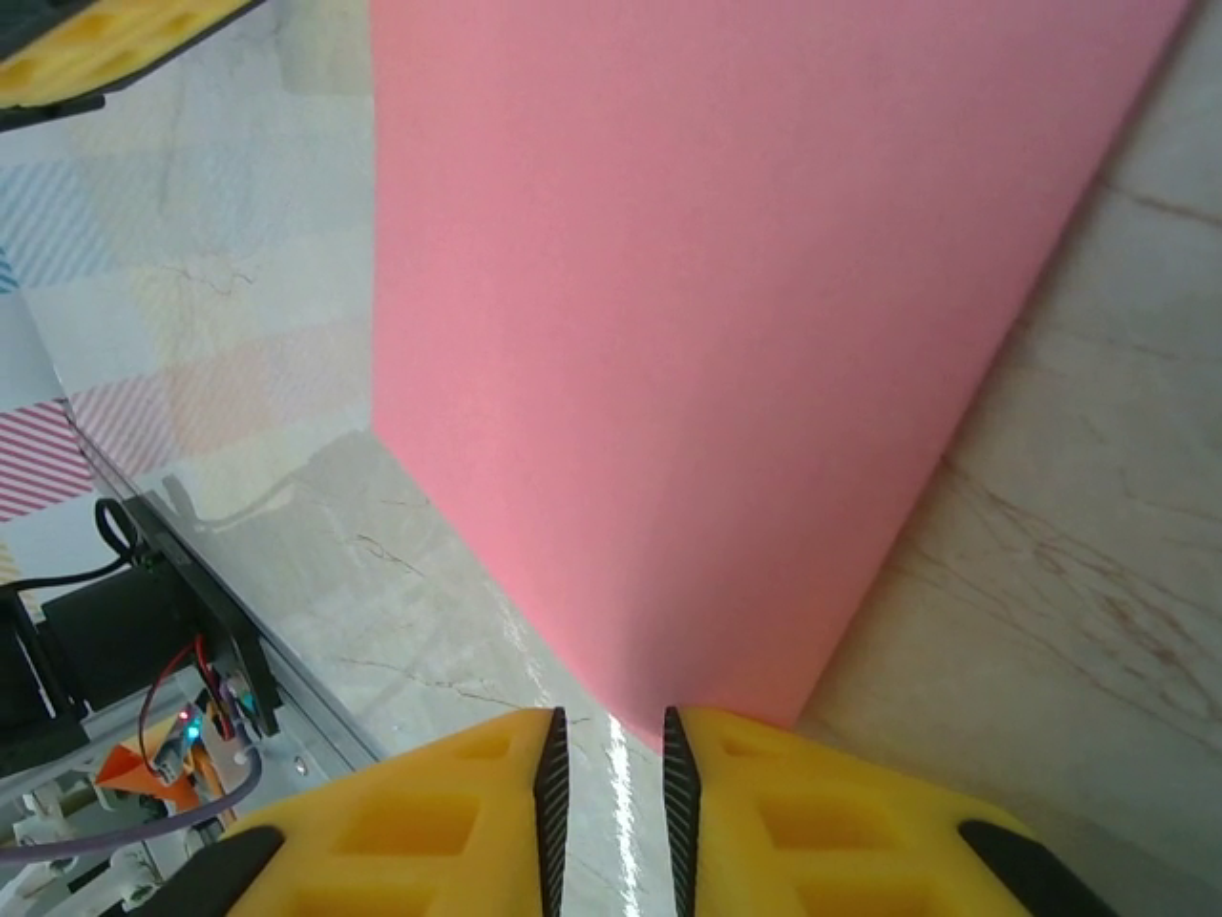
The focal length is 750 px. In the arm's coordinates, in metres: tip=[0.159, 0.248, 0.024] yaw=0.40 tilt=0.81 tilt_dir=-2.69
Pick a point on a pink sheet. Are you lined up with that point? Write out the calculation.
Pink sheet: at (715, 249)
Going straight down, the gripper lands at: (704, 673)
Gap right in the picture: about -0.001 m
Gap up in the picture: about 0.058 m
Picture right, in the arm's axes = (cos(yaw), sin(yaw)) = (cos(0.40), sin(0.40)) = (0.921, 0.389)
Picture up, in the arm's axes = (-sin(yaw), cos(yaw)) = (-0.389, 0.921)
Move = gap right * picture right + gap up * picture up = -0.001 * (0.921, 0.389) + 0.058 * (-0.389, 0.921) = (-0.023, 0.053) m
New position = tip + move = (0.159, 0.248) + (-0.023, 0.053) = (0.136, 0.301) m
Distance to move = sqrt((-0.023)^2 + 0.053^2) = 0.058 m
Lined up (within 0.02 m)? 0.058 >= 0.02, so no
